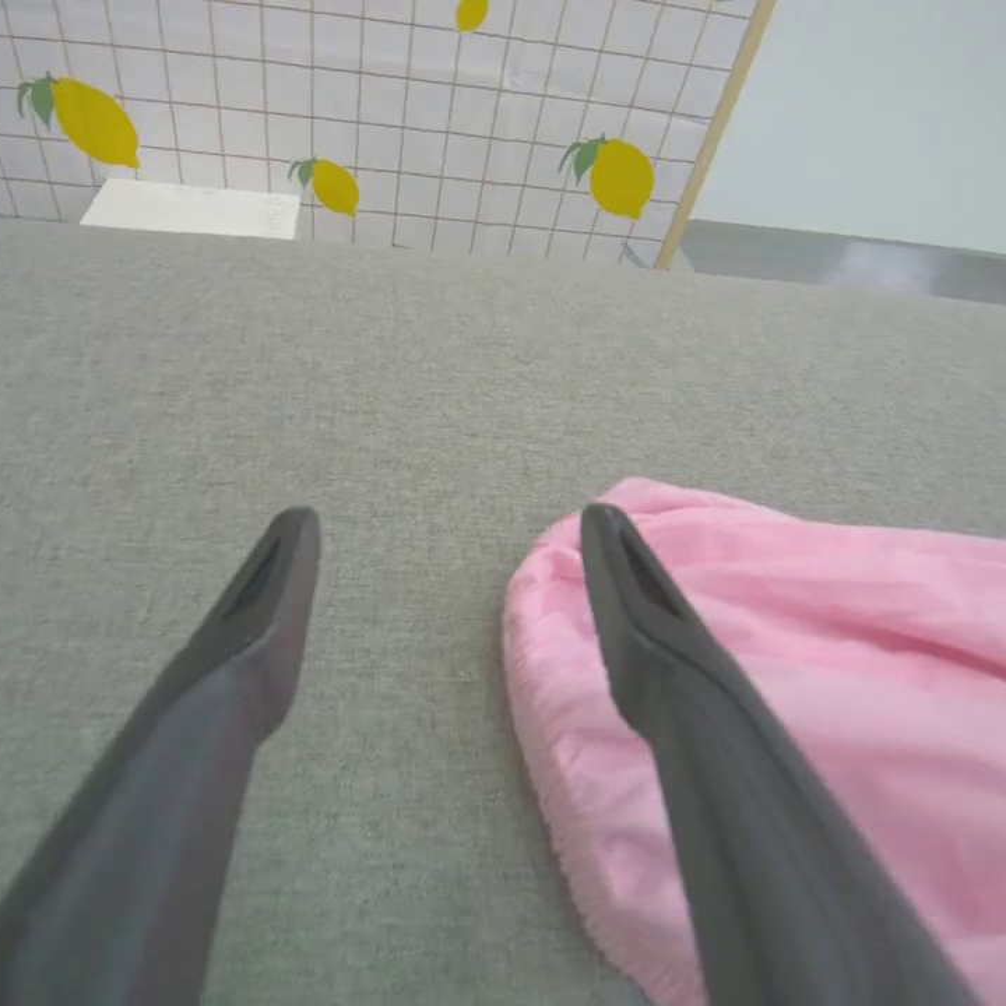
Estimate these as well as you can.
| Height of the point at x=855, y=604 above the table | 2.9 centimeters. |
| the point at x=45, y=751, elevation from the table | 0.0 centimeters. |
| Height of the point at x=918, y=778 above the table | 3.1 centimeters. |
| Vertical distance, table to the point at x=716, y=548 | 2.2 centimeters. |
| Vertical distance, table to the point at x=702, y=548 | 2.1 centimeters. |
